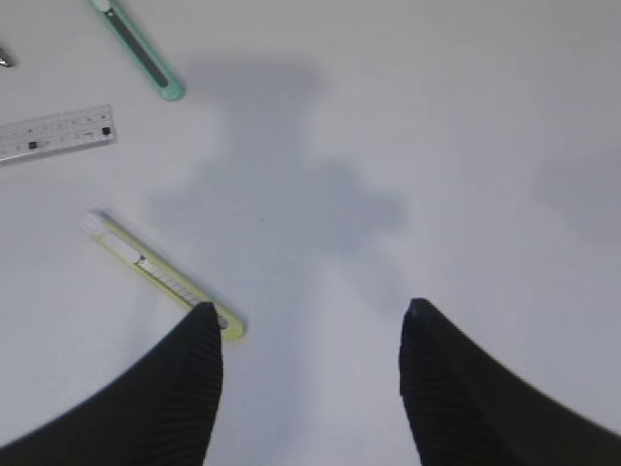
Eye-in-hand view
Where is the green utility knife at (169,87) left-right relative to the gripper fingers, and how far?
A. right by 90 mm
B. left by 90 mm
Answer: B. left by 90 mm
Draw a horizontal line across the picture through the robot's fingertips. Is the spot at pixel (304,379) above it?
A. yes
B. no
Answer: B. no
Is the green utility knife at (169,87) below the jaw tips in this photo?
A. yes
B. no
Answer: B. no
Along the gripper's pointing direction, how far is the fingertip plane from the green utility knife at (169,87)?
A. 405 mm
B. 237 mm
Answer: B. 237 mm
